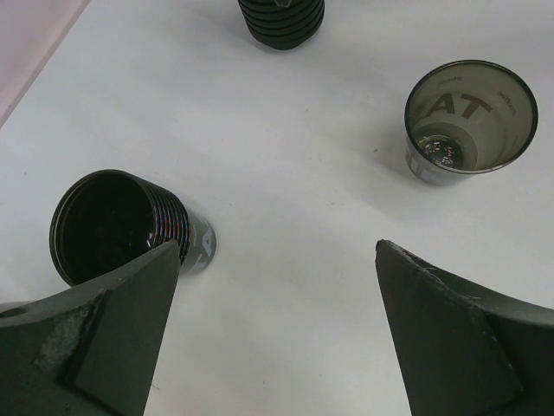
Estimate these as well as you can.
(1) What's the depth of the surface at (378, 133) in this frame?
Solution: 35.0cm.
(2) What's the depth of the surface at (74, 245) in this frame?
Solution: 25.6cm.
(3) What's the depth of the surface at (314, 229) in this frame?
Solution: 34.5cm.
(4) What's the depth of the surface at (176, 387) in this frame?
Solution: 34.5cm.
